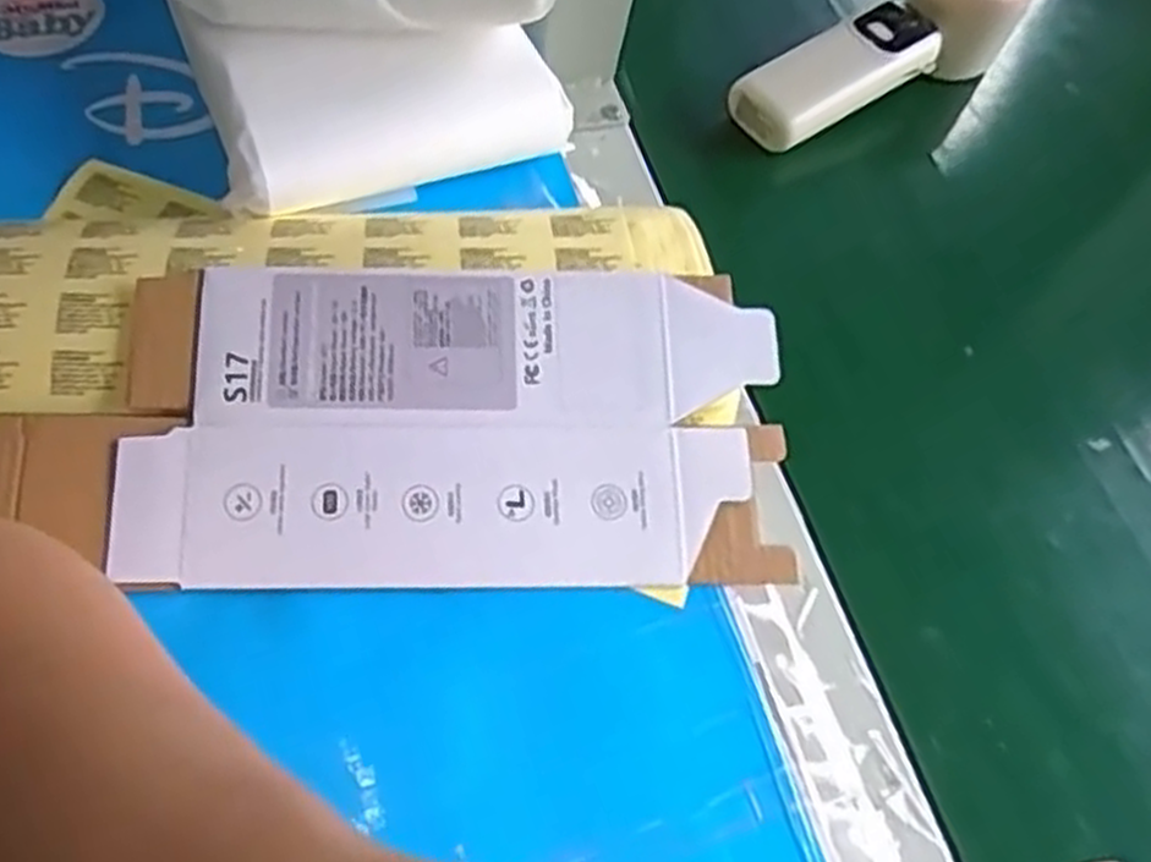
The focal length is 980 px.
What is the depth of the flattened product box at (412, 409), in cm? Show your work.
Opposite edges: (116, 447), (751, 447)
Actual span ≈ 22.9 cm
Span in pixels = 751 - 116 = 635 px
Distance = focal length · actual span / span in pixels = 980 · 22.9 / 635 = 35.3 cm
